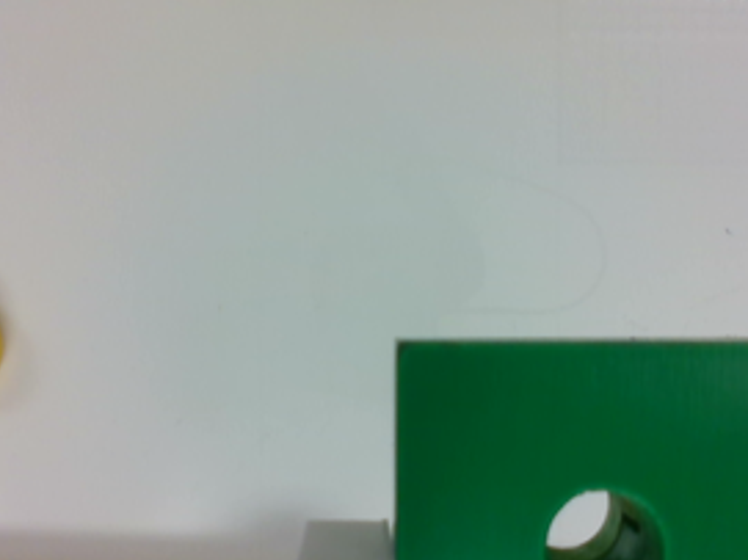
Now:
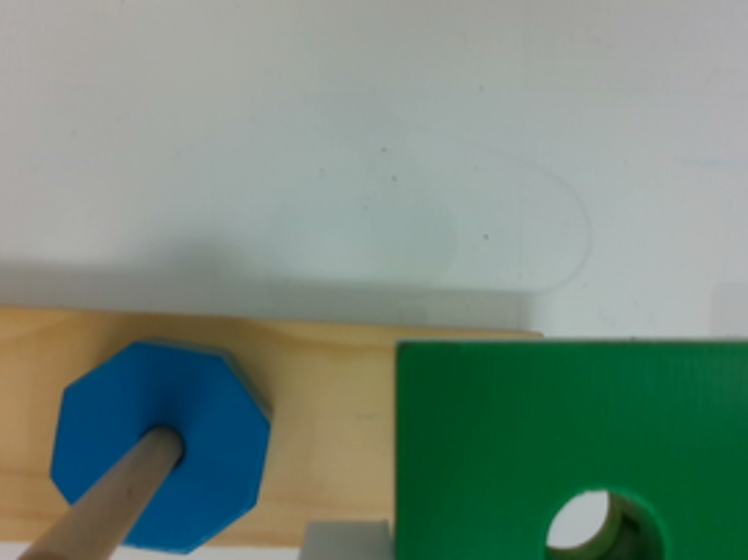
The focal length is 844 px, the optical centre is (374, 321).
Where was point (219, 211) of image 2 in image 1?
[303, 485]
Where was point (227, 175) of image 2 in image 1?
[310, 454]
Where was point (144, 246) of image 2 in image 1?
[239, 519]
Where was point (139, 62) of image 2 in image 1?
[234, 361]
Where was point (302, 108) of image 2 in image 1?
[373, 394]
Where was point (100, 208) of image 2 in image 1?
[202, 487]
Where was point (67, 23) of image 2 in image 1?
[173, 331]
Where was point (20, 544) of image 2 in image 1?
out of view
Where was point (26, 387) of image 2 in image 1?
out of view
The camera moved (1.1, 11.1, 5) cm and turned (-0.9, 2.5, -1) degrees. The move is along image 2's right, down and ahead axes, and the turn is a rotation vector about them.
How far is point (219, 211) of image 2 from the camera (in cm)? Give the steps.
Match in image 1: (303, 485)
Lens distortion: small
With the camera's turn undone = (303, 485) rotated by (0.9, -2.5, 1) degrees = (263, 470)
Parallax in y = 470 - 211 = 259 px
Pixels from centre = 470 - 321 = 149 px
Depth = (focal length * move down - pixels from centre * move ahead) / parallax = (844 * 11.1 - 149 * 5) / 259 = (9368.4 - 745) / 259 = 8623.4 / 259 = 33.3 cm
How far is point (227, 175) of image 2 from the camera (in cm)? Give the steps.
Match in image 1: (310, 454)
Lens distortion: small
With the camera's turn undone = (310, 454) rotated by (0.9, -2.5, 1) degrees = (271, 440)
Parallax in y = 440 - 175 = 265 px
Pixels from centre = 440 - 321 = 119 px
Depth = (focal length * move down - pixels from centre * move ahead) / parallax = (844 * 11.1 - 119 * 5) / 265 = (9368.4 - 595) / 265 = 8773.4 / 265 = 33.1 cm
